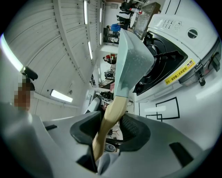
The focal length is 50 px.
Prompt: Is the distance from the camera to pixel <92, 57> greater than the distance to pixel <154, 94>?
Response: Yes.

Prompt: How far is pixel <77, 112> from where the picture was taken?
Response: Around 3.10 m.

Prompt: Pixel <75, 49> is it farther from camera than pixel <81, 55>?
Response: No.

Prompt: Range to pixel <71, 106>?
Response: Around 2.29 m.

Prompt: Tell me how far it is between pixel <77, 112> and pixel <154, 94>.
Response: Around 4.21 m.

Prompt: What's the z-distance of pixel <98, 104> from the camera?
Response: Around 0.19 m.

